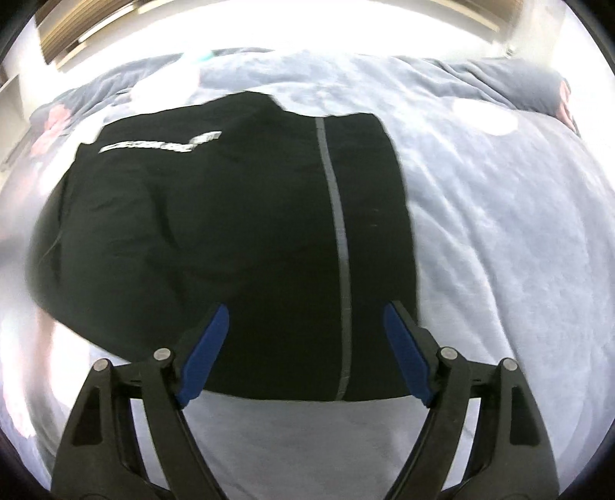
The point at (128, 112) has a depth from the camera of 15.6 in.
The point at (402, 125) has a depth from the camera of 12.7 in.
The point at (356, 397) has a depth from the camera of 6.7 in.
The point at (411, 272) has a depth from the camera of 8.2 in.
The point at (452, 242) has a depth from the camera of 9.1 in.
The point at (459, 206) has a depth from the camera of 9.7 in.
